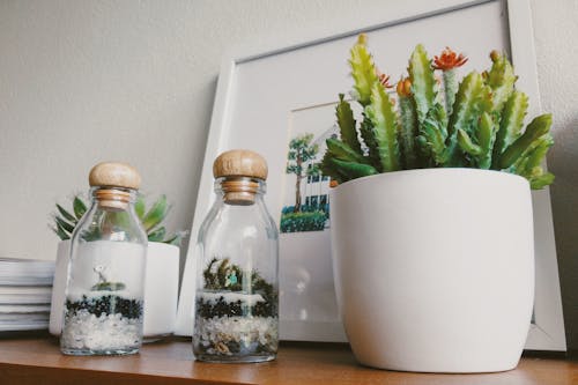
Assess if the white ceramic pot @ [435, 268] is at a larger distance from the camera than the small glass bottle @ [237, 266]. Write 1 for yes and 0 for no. 0
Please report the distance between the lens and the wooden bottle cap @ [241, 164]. 57.5 centimeters
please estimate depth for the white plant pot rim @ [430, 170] 50.6 centimeters
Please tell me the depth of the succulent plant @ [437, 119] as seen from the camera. 53.0 centimeters
